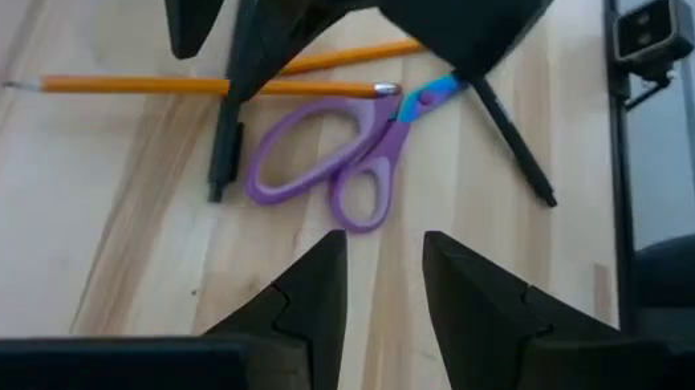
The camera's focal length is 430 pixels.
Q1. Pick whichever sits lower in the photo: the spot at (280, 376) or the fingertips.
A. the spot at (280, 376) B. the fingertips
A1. A

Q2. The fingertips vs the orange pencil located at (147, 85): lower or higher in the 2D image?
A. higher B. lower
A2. B

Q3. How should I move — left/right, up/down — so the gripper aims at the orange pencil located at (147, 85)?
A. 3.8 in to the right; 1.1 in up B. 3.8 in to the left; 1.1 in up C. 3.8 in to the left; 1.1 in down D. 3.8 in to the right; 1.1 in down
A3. B

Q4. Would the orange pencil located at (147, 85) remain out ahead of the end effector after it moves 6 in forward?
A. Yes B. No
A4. B

